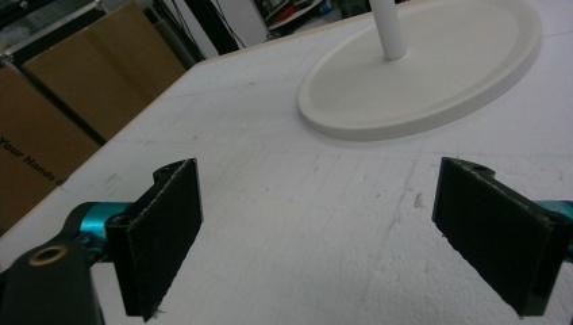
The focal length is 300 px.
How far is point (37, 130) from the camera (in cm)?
144.1
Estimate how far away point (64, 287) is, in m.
0.05
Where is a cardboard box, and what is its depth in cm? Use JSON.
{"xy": [110, 68], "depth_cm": 161.2}
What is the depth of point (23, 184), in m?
1.43
